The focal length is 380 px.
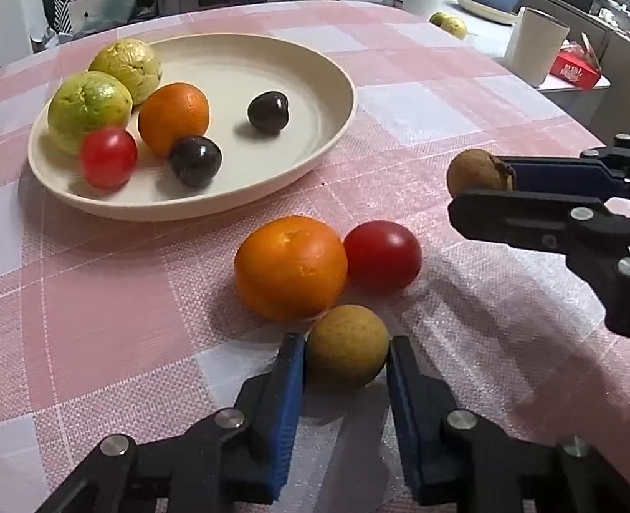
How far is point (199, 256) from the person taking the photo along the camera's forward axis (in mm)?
162

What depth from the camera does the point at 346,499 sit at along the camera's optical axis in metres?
0.10

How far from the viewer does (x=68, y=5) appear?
1.14m

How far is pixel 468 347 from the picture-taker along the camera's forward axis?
14.3 cm

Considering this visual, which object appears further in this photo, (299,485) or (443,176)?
(443,176)

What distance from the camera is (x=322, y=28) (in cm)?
35.8

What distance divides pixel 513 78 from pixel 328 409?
38.2cm

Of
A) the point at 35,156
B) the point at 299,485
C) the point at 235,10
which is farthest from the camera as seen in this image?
the point at 235,10

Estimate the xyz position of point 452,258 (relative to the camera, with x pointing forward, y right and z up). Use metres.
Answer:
(0.172, 0.064, -0.001)

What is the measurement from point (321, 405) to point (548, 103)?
35.8 centimetres

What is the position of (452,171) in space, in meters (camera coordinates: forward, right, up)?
(0.134, 0.051, 0.031)

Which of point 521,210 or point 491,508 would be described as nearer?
point 491,508

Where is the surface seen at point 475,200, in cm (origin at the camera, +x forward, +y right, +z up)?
(12.0, 5.4, 1.9)

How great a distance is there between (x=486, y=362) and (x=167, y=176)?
0.572ft

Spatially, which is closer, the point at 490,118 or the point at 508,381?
the point at 508,381

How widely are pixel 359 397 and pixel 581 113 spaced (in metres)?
0.95

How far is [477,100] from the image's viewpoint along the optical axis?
0.936ft

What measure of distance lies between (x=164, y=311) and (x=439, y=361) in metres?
0.11

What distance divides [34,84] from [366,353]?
1.227ft

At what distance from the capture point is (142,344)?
5.26 inches

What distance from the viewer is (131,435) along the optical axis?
0.11 metres

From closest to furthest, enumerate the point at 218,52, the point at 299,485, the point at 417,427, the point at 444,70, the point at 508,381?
the point at 417,427 < the point at 299,485 < the point at 508,381 < the point at 218,52 < the point at 444,70

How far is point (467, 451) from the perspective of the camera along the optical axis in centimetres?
6.9
